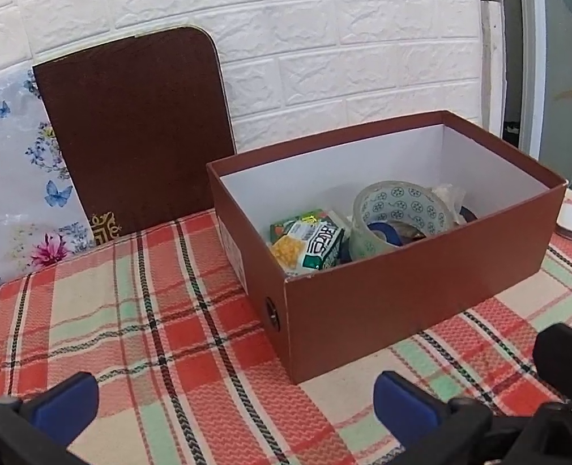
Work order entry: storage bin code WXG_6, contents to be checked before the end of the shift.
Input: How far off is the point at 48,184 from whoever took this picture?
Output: 0.453 meters
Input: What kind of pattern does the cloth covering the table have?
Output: The cloth has a plaid pattern in red, white, green and black.
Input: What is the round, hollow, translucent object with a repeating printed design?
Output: It is a roll of tape.
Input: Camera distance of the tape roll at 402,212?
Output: 0.401 meters
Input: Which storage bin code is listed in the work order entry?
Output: The storage bin code listed is WXG_6.
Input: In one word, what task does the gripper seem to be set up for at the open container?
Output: Picking
